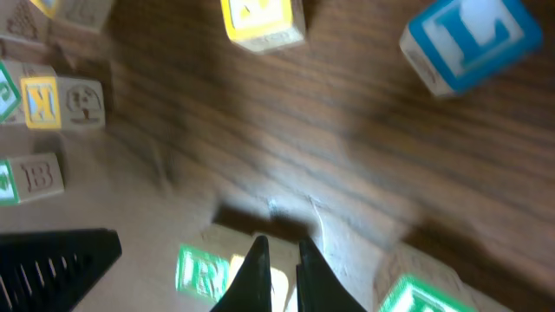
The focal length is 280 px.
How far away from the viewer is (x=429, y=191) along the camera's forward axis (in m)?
0.134

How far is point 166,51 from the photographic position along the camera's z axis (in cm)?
16.8

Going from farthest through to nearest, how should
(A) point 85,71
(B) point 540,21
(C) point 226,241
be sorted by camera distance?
(A) point 85,71 → (C) point 226,241 → (B) point 540,21

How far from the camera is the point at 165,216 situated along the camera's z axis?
186mm

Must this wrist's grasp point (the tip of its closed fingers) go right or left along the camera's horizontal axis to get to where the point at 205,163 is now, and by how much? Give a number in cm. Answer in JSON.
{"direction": "left", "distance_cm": 4.2}

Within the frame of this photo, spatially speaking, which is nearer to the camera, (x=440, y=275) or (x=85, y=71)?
(x=440, y=275)

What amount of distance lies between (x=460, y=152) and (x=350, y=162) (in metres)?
0.049

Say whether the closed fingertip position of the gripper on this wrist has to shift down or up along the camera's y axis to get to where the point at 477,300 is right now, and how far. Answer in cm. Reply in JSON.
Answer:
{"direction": "down", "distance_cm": 3.4}

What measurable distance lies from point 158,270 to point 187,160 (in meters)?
0.084

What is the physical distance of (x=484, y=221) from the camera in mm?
128

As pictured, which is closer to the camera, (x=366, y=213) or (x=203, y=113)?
(x=366, y=213)

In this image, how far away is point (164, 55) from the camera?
16.9 centimetres

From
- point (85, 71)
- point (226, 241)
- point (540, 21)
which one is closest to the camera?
point (540, 21)

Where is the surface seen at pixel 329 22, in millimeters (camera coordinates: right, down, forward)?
(27, -64, 137)

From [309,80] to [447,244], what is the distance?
0.345 ft

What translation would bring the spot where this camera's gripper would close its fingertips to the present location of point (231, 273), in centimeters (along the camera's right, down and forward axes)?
(-2.1, 2.4, 4.4)

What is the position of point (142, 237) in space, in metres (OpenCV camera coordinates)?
(-0.092, 0.058, 0.195)

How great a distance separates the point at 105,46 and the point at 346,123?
0.162 meters

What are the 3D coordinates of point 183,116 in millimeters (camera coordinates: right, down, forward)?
(-56, -23, 171)

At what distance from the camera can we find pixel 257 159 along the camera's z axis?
16.0cm

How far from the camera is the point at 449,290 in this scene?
0.115 metres

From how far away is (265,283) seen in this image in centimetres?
6.9

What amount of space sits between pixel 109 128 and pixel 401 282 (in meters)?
0.194

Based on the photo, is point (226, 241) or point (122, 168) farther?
point (122, 168)

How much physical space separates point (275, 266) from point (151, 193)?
0.331 feet

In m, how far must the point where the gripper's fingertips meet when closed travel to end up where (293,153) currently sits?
0.069

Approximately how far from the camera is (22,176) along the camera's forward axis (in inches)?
7.43
